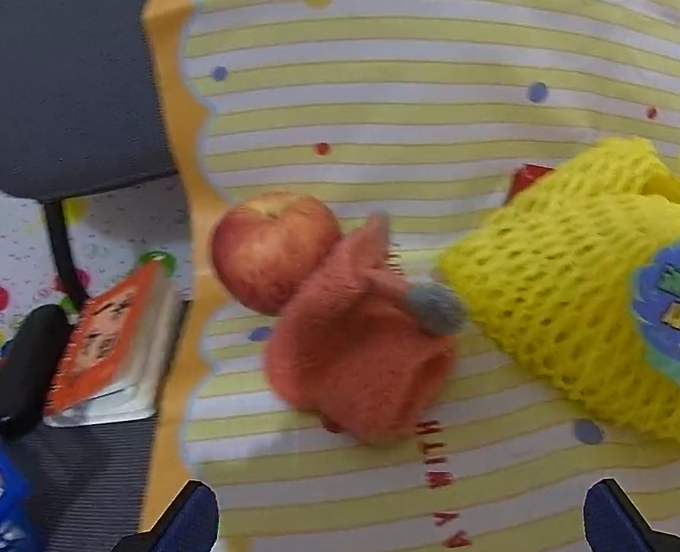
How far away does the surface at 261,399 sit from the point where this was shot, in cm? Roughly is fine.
approximately 23 cm
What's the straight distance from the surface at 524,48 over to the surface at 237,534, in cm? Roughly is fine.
approximately 31 cm
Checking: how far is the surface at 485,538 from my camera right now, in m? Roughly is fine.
approximately 0.15 m
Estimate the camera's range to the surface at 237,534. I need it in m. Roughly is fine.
approximately 0.18 m
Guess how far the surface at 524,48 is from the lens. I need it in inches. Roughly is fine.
approximately 10 in
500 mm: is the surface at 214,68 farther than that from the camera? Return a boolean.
false
